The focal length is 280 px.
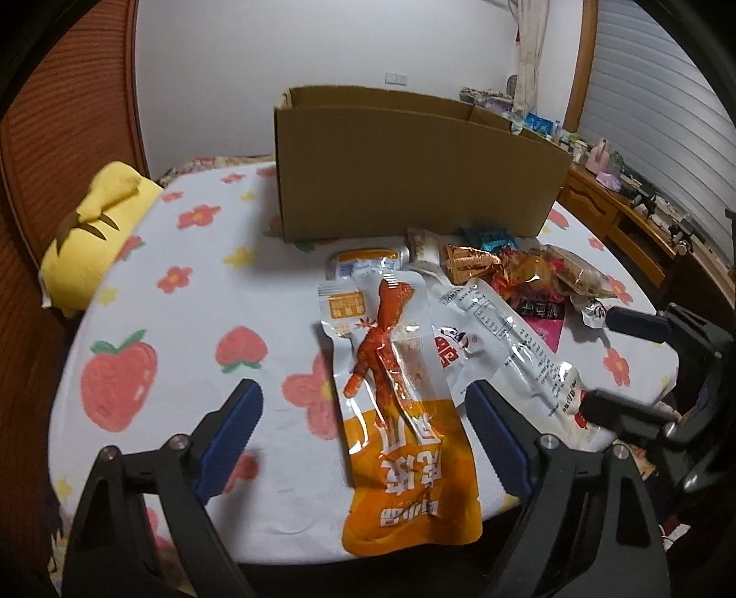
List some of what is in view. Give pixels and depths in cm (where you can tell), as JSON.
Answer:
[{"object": "cluttered wooden sideboard", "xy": [644, 207]}, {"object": "orange chicken-foot packet", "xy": [400, 391], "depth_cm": 14.0}, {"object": "open cardboard box", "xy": [414, 170], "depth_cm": 21.4}, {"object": "yellow plush", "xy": [92, 234]}]

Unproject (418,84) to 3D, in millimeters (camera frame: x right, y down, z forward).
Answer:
(398, -1656, 1617)

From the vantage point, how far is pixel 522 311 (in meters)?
0.204

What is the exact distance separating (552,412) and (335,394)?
13.7 centimetres

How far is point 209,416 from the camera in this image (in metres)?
0.080

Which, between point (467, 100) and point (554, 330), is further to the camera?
point (467, 100)

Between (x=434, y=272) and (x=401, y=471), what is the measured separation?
159 mm

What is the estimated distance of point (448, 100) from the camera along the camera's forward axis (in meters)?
0.355

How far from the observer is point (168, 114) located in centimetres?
127.9

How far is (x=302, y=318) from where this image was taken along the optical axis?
0.191 metres

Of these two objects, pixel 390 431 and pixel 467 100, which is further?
pixel 467 100

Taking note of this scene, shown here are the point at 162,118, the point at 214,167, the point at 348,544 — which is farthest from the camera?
the point at 162,118

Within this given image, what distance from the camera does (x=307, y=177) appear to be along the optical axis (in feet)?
0.659

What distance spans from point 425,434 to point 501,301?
0.399ft

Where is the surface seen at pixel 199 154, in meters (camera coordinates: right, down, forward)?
(-1.230, -1.111, 1.607)

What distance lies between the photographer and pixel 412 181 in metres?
0.222

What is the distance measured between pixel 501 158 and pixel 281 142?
190 mm

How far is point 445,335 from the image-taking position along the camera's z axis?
0.165 m
